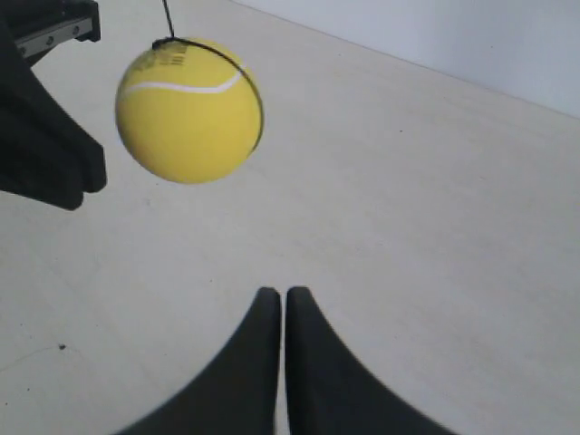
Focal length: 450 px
### Could you tell me how far apart the ball at (188, 109) and the spot at (351, 144) really are? Tell me briefly.
Straight line: 32.9 centimeters.

### How far off is the spot at (159, 186) from the spot at (149, 285)? Answer in a sentence.
I get 11.8 centimeters.

### What distance separates the ball at (188, 109) from the camera? Answer in a sentence.
I'd say 13.3 centimeters.

